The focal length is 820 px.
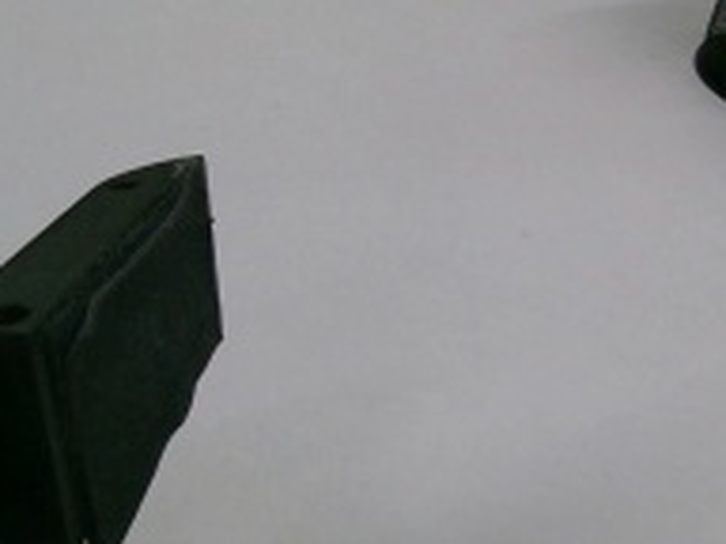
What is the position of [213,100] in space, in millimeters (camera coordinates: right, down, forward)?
(-51, -61, 292)

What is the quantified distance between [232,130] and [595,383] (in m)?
0.146

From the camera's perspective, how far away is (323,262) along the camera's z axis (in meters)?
0.235

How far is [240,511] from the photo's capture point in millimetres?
177

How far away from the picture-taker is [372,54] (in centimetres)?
32.7

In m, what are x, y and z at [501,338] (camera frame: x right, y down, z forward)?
(0.037, 0.017, 0.218)

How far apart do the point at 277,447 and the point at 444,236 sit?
88 mm

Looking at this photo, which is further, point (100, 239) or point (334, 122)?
point (334, 122)

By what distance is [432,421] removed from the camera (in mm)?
197

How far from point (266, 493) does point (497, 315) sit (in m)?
0.079

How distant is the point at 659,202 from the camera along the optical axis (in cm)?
27.0

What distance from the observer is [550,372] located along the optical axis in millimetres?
211

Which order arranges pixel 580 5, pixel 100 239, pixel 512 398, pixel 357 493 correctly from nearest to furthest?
1. pixel 100 239
2. pixel 357 493
3. pixel 512 398
4. pixel 580 5

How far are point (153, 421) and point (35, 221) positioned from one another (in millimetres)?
165

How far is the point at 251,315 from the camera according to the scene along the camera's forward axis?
0.218 meters

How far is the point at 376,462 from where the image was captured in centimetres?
18.8

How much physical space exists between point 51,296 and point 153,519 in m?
0.112

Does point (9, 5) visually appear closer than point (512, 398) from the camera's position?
No

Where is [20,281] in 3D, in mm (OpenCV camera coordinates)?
(-30, 1, 78)

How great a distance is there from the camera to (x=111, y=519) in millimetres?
82

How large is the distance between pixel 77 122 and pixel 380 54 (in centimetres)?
11.8

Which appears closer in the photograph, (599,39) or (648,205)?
(648,205)

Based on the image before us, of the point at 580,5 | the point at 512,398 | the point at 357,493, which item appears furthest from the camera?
the point at 580,5
